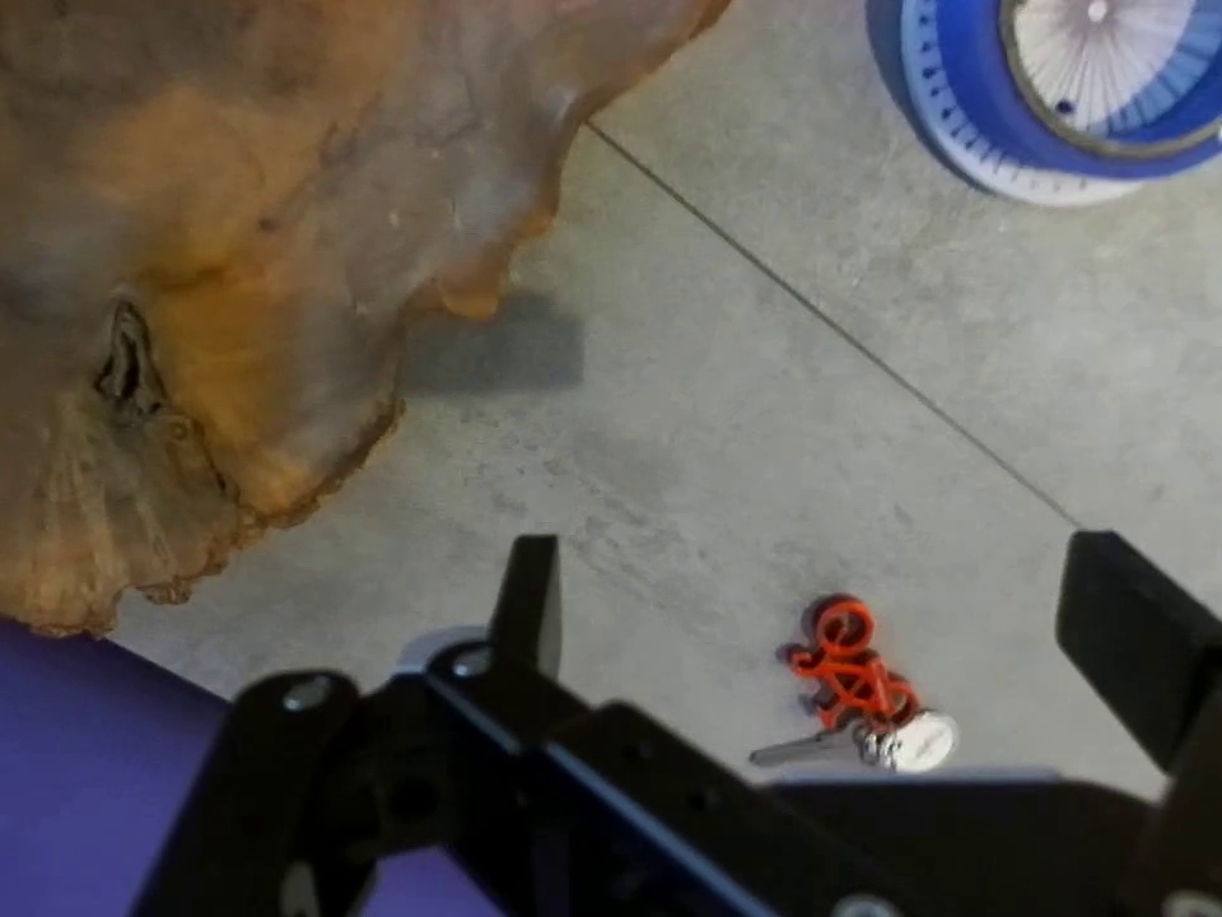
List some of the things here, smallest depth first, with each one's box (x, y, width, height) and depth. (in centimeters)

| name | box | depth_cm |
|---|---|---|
| orange keychain | [785, 595, 135, 136] | 33.1 |
| silver key | [748, 726, 130, 41] | 34.6 |

